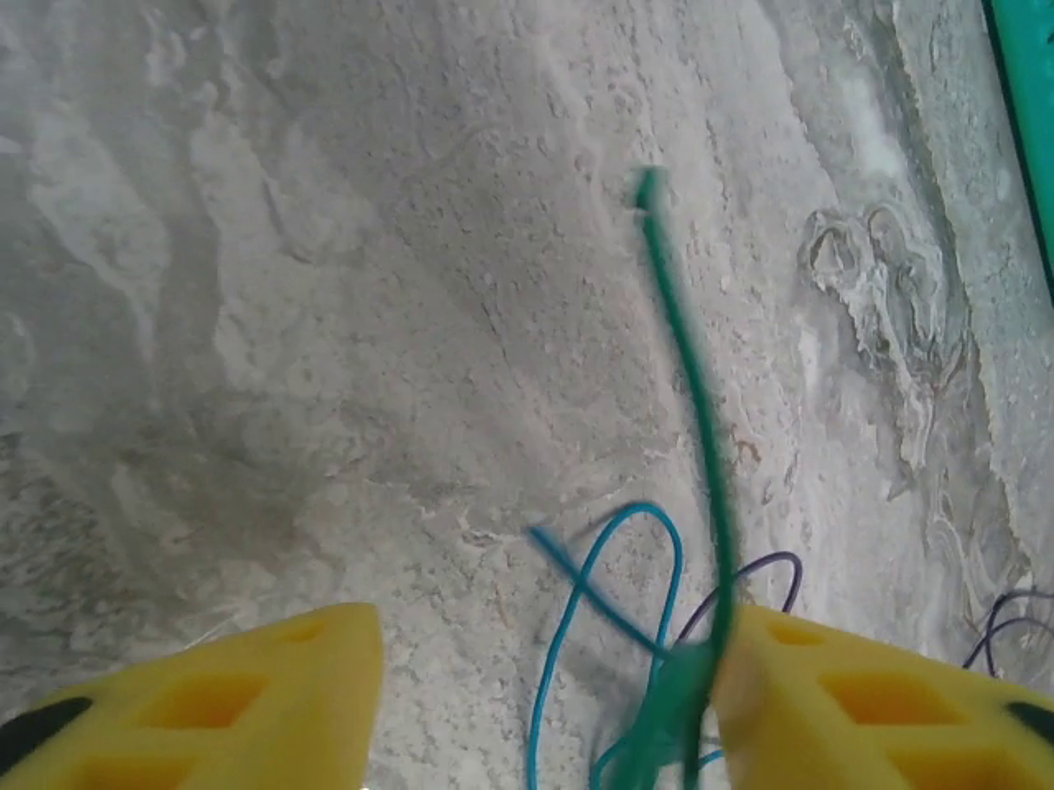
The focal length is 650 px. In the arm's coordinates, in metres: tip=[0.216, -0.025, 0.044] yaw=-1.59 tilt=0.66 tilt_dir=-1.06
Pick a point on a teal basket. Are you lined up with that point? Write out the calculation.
Teal basket: at (1023, 48)
Where the gripper would land, going straight down: (441, 561)
Offset right in the picture ≈ 0.188 m
Offset up in the picture ≈ 0.126 m
Picture right, in the arm's axes = (cos(yaw), sin(yaw)) = (cos(-1.59), sin(-1.59)) = (-0.019, -1.000)
Picture up, in the arm's axes = (-sin(yaw), cos(yaw)) = (1.000, -0.019)
Move = offset right × picture right + offset up × picture up = 0.188 × (-0.019, -1.000) + 0.126 × (1.000, -0.019) = (0.122, -0.190) m
Goal = tip + move = (0.216, -0.025) + (0.122, -0.190) = (0.338, -0.215) m
Length of the move = √(0.122² + (-0.190)²) = 0.226 m
Lined up (within 0.02 m)? 0.226 ≥ 0.02, so no
